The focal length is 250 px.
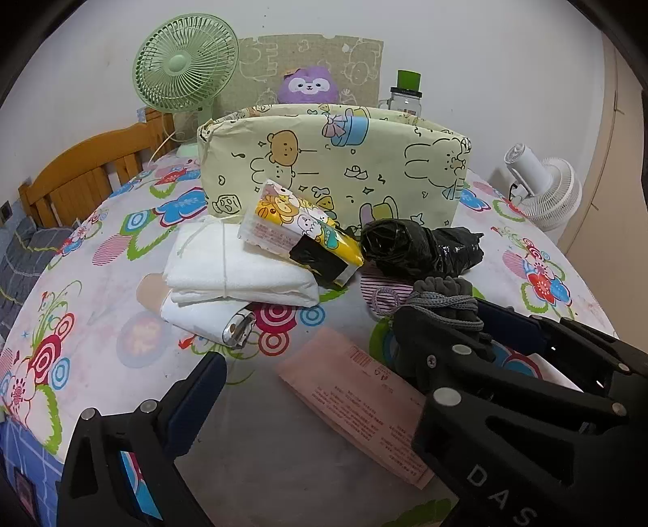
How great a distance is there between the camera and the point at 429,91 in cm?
48.9

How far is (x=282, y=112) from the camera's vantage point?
0.769 feet

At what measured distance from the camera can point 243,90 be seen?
1.539 ft

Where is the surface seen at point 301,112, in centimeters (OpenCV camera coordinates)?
(-2.8, -19.5, 23.6)

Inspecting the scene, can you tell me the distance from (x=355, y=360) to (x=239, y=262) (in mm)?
81

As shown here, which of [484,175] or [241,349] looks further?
[484,175]

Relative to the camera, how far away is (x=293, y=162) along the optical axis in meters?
0.15

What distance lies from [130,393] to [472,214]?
36.5 centimetres

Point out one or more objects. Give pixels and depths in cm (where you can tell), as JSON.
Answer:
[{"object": "yellow cartoon tissue pack", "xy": [300, 231], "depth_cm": 12.9}, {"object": "green desk fan", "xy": [186, 69]}, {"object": "grey drawstring pouch", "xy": [442, 292], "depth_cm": 12.0}, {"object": "pink paper slip", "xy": [357, 401], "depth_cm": 10.3}, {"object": "pale green cartoon-print fabric box", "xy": [332, 166], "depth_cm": 15.0}, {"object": "purple plush", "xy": [308, 87], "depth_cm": 41.8}]

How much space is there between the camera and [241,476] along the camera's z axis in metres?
0.08

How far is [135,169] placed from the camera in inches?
20.64

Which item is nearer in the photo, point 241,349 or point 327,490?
point 327,490

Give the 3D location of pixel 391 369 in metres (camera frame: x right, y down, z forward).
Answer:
(0.034, 0.046, 0.124)

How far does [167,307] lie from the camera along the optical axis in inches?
5.07

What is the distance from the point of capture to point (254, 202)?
0.440ft

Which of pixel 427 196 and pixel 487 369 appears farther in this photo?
pixel 427 196

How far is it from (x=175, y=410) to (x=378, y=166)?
0.17m

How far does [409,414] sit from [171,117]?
77.1cm
